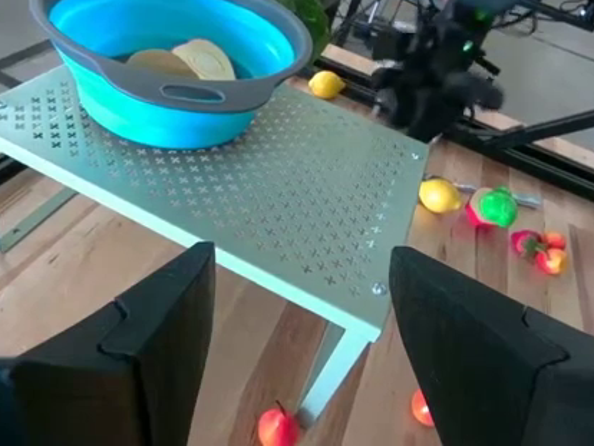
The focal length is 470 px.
Estimate depth: the blue bowl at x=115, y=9. Report lengths in m.
Answer:
0.391
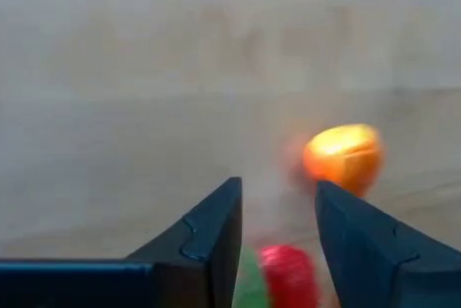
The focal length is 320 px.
Estimate depth: the small orange fruit. Report lengths in m.
Answer:
0.130
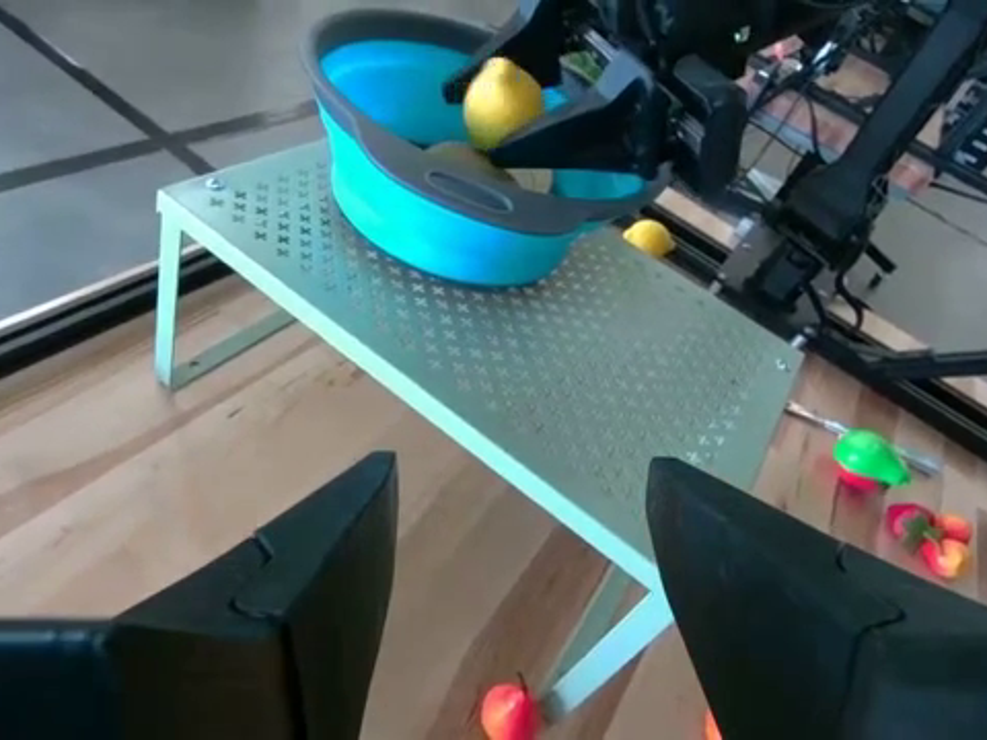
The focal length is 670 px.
Estimate depth: the yellow fruit at x=502, y=99. Report lengths in m.
Answer:
0.331
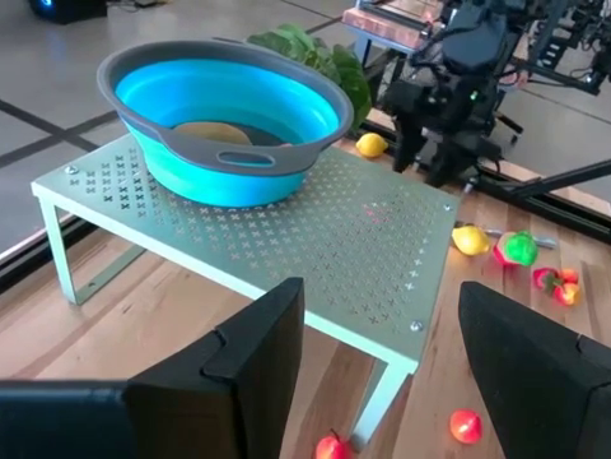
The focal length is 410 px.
Estimate depth: the blue bowl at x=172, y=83. Report lengths in m.
Answer:
0.382
